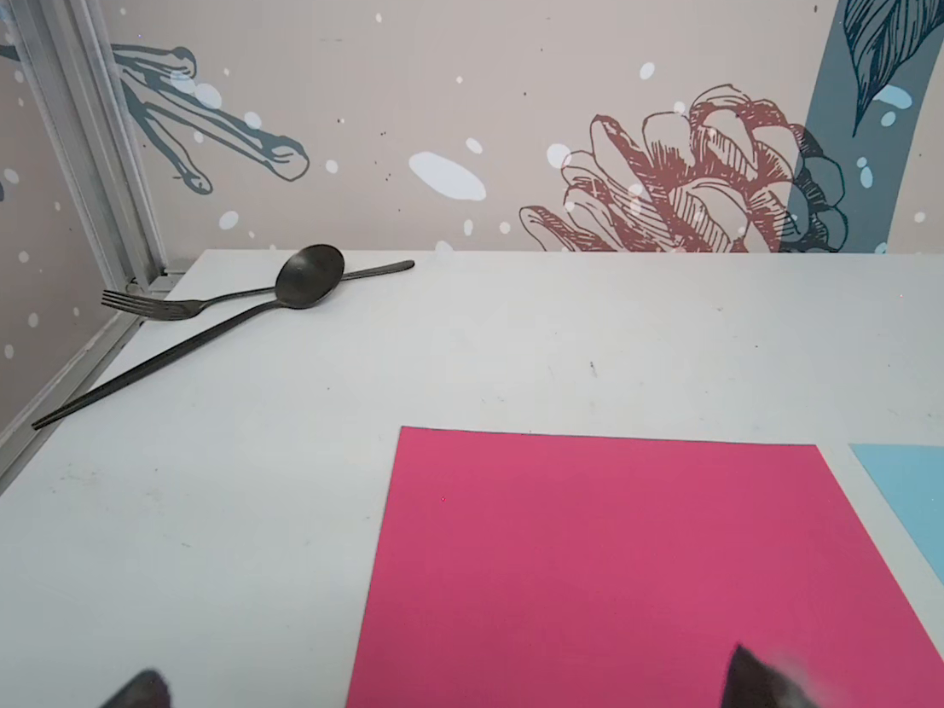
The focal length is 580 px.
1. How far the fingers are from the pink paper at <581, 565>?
Approximately 0.155 m.
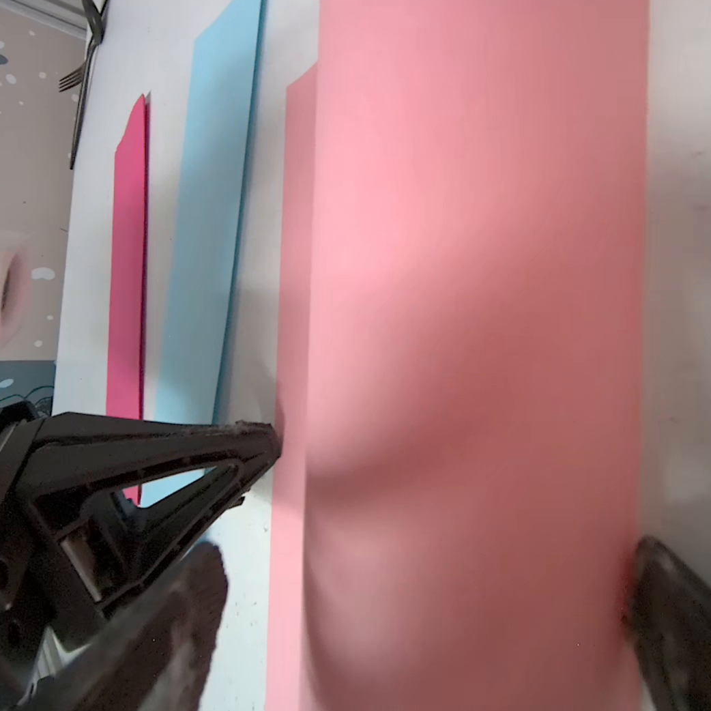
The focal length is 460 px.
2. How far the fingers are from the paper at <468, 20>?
Approximately 0.096 m.
